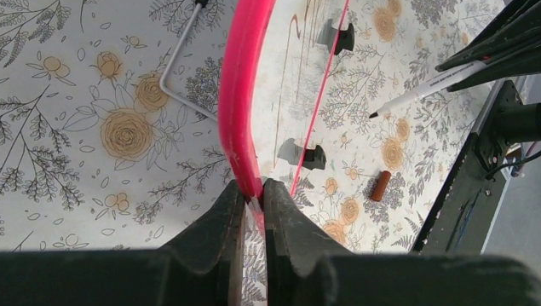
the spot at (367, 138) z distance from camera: 446 mm
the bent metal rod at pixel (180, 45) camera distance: 312 mm
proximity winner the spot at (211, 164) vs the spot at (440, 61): The spot at (211, 164)
